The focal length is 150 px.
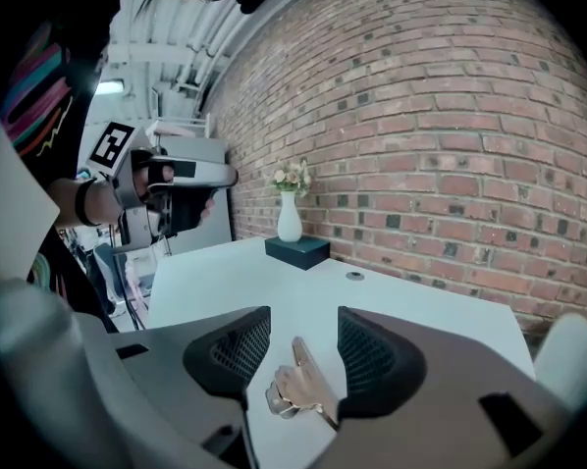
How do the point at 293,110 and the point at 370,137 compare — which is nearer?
the point at 370,137

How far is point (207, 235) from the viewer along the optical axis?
3.743 ft

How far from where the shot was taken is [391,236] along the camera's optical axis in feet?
1.38

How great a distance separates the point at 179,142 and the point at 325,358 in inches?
56.27

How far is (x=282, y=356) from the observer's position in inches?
8.27

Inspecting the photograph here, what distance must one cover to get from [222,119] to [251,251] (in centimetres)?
150.2

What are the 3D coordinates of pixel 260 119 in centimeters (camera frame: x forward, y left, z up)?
(79.1, 21.5, 73.0)

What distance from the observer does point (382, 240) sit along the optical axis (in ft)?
1.46

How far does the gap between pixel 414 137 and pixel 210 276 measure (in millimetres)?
802

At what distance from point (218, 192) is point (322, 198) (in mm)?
947

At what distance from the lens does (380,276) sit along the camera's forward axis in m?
0.43

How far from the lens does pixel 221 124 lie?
50.20 inches

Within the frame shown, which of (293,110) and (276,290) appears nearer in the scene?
(276,290)

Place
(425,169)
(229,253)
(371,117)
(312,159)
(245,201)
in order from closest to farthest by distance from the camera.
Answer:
(425,169)
(371,117)
(312,159)
(229,253)
(245,201)

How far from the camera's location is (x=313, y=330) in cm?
26.4

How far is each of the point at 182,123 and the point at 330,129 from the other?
175.2 centimetres

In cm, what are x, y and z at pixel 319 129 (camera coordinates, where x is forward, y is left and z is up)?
(52.5, -10.3, 43.3)

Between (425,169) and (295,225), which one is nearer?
(425,169)

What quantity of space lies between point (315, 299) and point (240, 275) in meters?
0.28

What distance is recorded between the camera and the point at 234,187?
121.3 centimetres

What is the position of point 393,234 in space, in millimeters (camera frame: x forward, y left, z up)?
(416, -316, 1)

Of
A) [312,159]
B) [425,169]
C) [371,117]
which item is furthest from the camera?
[312,159]

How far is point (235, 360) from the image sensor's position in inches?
2.60
